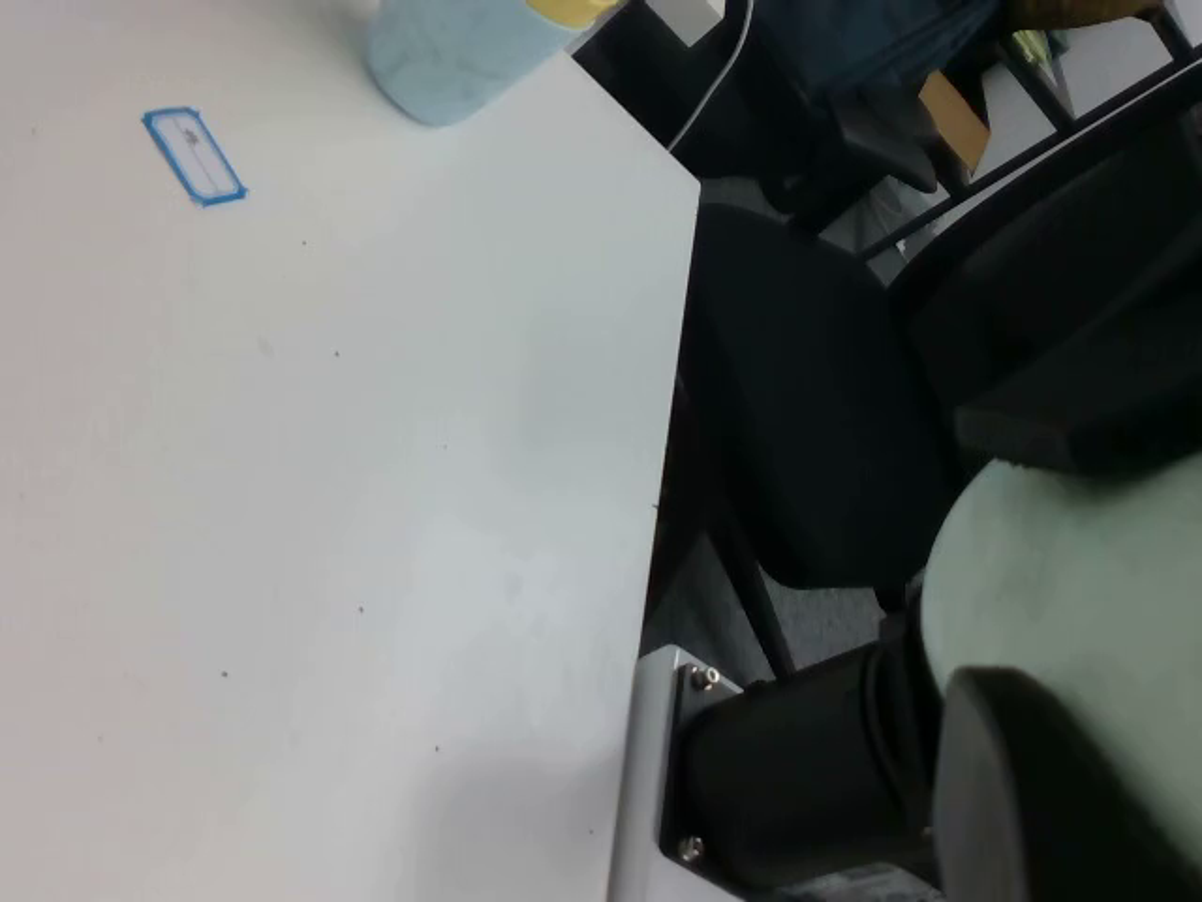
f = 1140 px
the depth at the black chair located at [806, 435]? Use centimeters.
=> approx. 127.2 cm
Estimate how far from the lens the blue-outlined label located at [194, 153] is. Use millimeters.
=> approx. 420 mm
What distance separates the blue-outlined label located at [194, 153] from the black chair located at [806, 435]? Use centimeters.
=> approx. 93.4 cm
